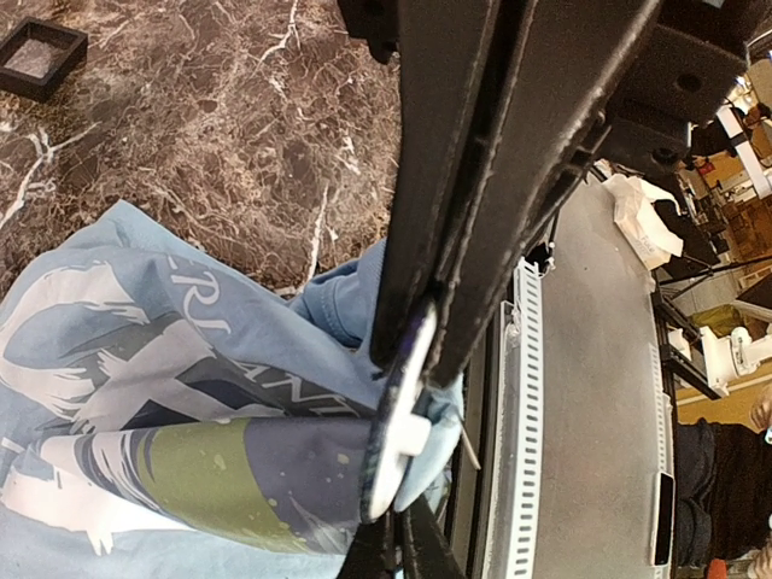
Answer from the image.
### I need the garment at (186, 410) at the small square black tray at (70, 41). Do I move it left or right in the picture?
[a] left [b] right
[a] left

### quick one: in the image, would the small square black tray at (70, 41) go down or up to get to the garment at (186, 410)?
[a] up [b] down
[b] down

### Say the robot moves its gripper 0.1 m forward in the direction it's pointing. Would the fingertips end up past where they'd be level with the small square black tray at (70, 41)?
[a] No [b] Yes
[a] No

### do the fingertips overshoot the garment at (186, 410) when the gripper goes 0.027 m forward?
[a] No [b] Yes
[a] No

